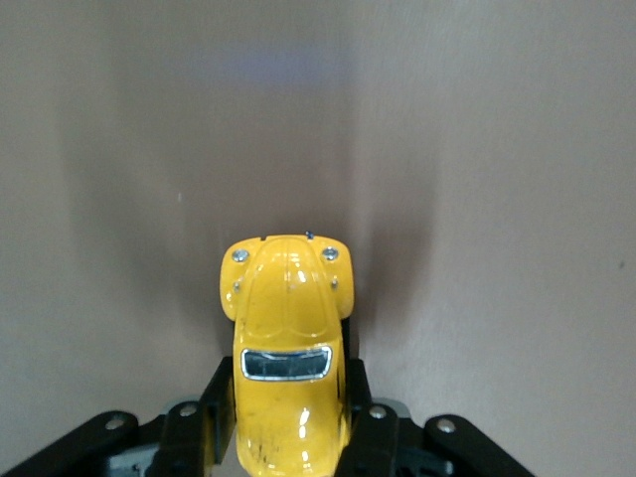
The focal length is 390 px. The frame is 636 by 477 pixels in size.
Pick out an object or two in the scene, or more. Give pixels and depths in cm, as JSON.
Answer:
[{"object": "yellow beetle car", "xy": [288, 348], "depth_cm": 12.7}]

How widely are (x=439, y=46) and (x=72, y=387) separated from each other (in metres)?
0.202

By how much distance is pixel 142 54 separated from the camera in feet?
0.441

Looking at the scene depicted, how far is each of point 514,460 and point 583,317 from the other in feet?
0.252

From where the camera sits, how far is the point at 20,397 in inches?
6.76

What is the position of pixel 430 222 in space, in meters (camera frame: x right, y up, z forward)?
(0.040, 0.007, 0.140)

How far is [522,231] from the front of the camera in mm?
139

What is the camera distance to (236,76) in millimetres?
134

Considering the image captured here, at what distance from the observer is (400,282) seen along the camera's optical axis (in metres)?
0.147

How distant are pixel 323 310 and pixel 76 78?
0.401 feet

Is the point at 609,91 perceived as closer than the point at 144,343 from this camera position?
Yes

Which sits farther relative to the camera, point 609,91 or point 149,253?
point 149,253

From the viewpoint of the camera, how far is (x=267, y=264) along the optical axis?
13.1 cm

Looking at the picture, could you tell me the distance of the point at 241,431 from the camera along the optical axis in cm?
12.7

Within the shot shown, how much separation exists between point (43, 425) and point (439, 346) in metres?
0.181

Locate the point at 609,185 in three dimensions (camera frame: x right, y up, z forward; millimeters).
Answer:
(101, 19, 133)

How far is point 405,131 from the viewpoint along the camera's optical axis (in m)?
0.134
